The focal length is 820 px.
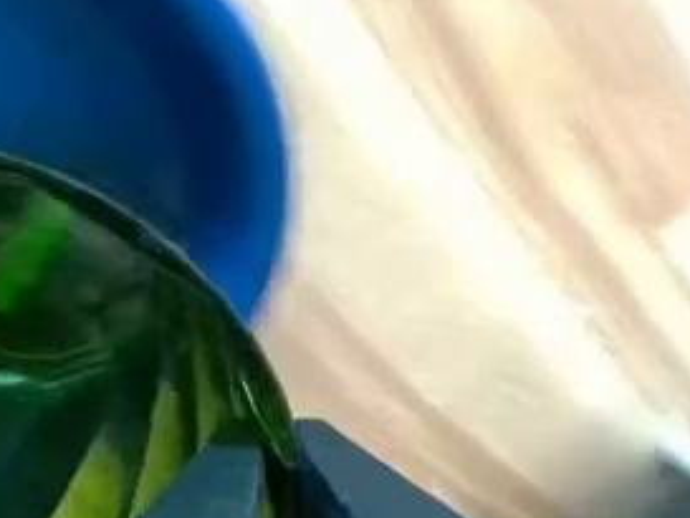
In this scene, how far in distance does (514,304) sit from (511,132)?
1.99 inches

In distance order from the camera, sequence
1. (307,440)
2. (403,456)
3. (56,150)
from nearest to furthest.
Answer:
(307,440)
(56,150)
(403,456)

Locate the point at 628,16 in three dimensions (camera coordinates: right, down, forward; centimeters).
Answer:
(7.1, -6.2, 23.1)

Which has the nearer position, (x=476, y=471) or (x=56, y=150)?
(x=56, y=150)

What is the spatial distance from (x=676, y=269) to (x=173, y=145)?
157mm

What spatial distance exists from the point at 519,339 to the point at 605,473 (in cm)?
6.5

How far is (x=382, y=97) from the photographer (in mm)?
215

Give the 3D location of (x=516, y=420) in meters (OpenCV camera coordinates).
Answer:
(0.052, 0.051, 0.264)

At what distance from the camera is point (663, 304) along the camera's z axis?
0.875 feet

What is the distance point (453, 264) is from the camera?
238 mm

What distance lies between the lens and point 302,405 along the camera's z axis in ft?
0.778

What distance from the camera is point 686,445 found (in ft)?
0.950

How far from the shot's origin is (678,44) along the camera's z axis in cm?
23.8

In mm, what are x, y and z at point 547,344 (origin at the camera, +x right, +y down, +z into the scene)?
(59, 26, 258)

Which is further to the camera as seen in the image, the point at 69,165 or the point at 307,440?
the point at 69,165

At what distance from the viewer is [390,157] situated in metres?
0.221

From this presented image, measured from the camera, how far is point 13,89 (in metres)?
0.182

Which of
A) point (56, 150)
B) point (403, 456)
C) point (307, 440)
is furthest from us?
point (403, 456)

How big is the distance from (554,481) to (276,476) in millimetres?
198

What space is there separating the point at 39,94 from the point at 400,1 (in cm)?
9.0

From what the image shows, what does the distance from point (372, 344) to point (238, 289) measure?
2.17 inches

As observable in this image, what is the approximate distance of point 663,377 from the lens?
0.909 feet
